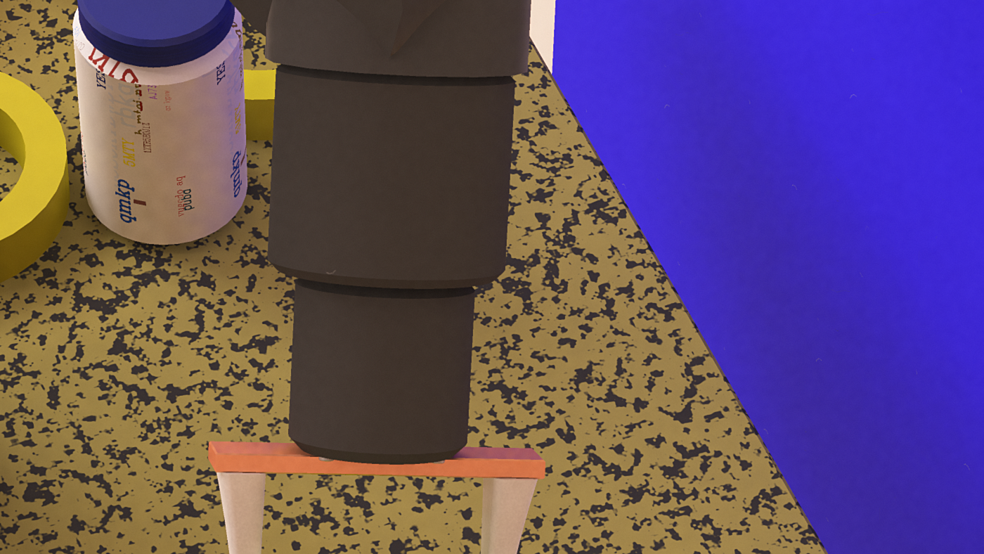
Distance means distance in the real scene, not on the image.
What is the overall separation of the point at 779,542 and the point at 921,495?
0.309m

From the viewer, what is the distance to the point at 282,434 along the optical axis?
1.533m

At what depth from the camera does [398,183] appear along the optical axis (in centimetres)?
117.7

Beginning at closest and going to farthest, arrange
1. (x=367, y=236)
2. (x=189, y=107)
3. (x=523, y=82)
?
(x=367, y=236) → (x=189, y=107) → (x=523, y=82)

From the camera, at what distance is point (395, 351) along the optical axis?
119.3 cm

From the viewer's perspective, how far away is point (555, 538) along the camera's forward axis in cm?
150.3

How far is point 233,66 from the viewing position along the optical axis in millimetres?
1541

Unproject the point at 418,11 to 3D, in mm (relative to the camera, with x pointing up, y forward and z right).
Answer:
(77, 1160, -21)

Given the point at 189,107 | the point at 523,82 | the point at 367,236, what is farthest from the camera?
the point at 523,82

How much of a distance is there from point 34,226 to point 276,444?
37.6 centimetres

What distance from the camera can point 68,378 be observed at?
1549mm

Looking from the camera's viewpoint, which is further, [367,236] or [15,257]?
[15,257]

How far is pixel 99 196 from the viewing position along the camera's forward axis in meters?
1.584

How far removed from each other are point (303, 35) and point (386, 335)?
9.3cm

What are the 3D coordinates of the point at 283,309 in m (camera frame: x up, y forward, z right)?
(-0.013, 1.576, -0.082)

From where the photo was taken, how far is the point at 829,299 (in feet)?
6.055

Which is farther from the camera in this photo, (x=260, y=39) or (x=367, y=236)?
(x=260, y=39)

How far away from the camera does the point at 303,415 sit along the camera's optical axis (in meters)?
1.207

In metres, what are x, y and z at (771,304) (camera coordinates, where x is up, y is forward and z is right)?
(-0.013, 1.923, 0.135)

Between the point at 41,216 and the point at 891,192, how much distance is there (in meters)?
0.386

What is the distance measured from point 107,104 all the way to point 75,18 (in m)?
0.036

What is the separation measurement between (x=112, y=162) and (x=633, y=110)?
0.529m

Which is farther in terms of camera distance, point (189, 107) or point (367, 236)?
point (189, 107)
